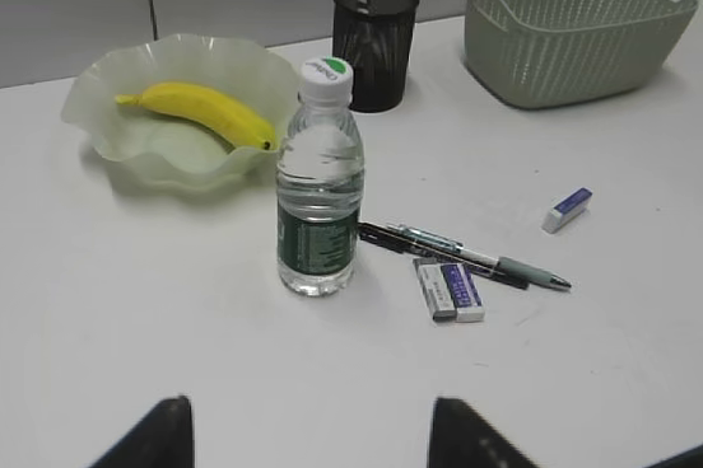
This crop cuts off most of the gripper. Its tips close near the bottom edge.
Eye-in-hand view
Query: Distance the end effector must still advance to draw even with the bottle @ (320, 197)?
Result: The axial distance from the jaws to the bottle @ (320, 197) is 29 centimeters.
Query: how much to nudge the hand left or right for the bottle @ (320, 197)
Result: The sideways correction needed to align the end effector with the bottle @ (320, 197) is 1 centimeter right.
